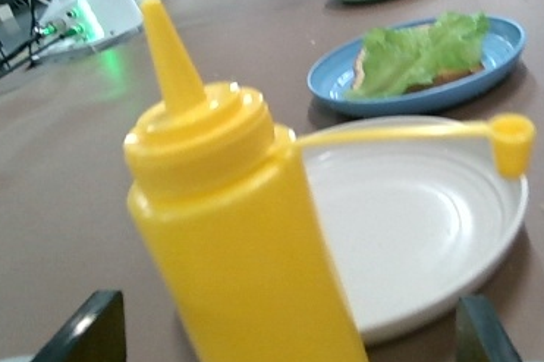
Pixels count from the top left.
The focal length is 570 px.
Q1. What horizontal direction, left or right, takes the yellow squeeze bottle seen at column 220, row 204 to the blue plate seen at column 332, row 75 in this picture?
A1. Right

Q2. right or left: where does the yellow squeeze bottle seen at column 220, row 204 have to go to get to the lettuce seen at column 403, row 57?
A2. Right

Q3. From the camera's point of view, does the lettuce seen at column 403, row 57 need to move closer or farther to get to the yellow squeeze bottle seen at column 220, row 204?
A3. Closer

